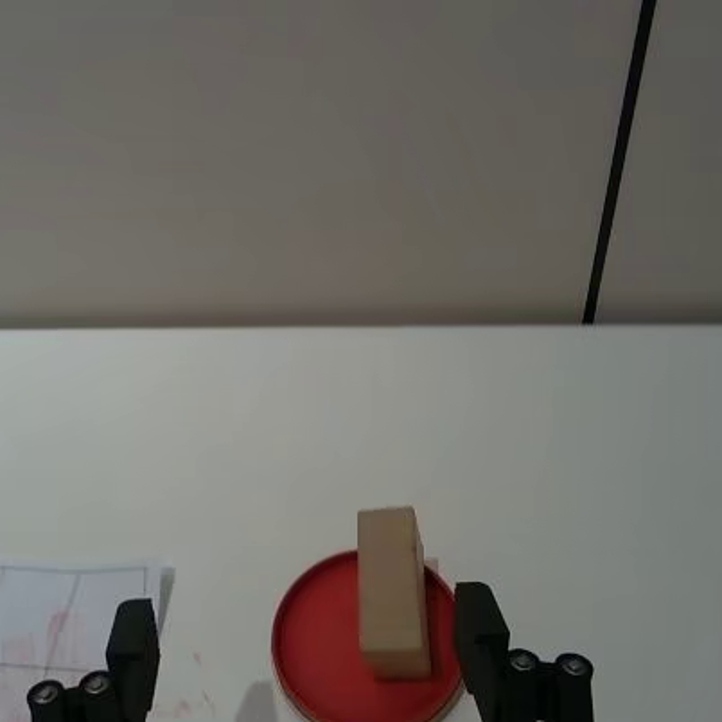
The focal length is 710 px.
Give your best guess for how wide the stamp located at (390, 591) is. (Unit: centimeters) The stamp located at (390, 591): about 2.2 cm.
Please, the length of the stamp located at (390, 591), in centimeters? It comes to about 5.8 cm.
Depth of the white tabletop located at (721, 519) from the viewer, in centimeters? It's 26.6 cm away.
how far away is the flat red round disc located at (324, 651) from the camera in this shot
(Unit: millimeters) Maybe 255 mm.
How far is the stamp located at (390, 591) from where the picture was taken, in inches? I'd estimate 9.1 in.
